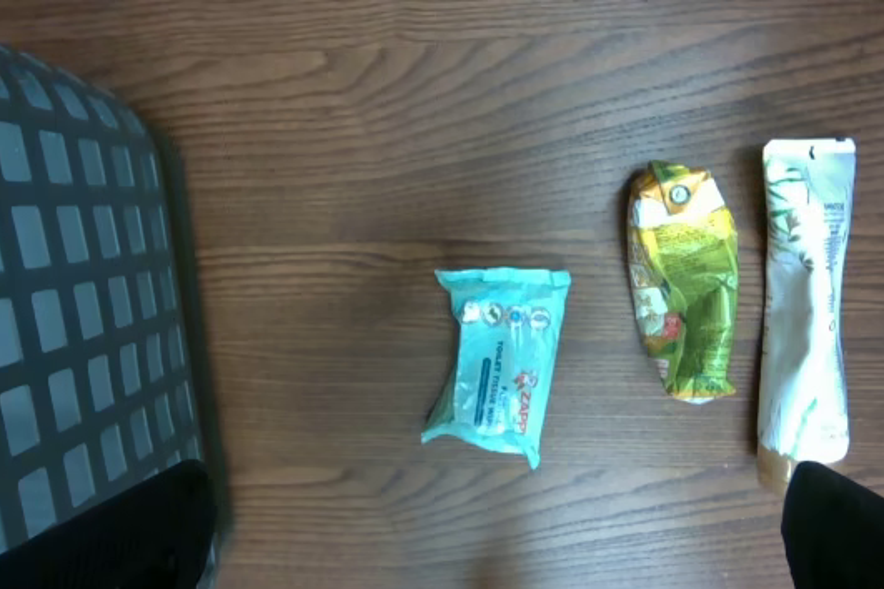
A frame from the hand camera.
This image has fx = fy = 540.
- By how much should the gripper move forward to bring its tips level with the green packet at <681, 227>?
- 21.0 cm
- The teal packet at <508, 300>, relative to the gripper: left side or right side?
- Right
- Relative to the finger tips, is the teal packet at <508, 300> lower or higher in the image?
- Higher
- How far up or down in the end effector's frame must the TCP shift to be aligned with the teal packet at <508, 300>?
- 7.8 cm down
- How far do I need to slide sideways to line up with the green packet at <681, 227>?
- 10.5 cm to the right
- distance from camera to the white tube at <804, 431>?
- 31.0 cm
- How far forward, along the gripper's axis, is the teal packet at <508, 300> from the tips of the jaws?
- 23.6 cm
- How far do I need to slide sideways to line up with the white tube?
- 18.3 cm to the right
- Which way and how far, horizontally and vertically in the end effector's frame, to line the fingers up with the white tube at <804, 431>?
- 18.3 cm to the right and 13.2 cm down
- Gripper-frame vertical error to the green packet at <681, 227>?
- 2.1 cm down
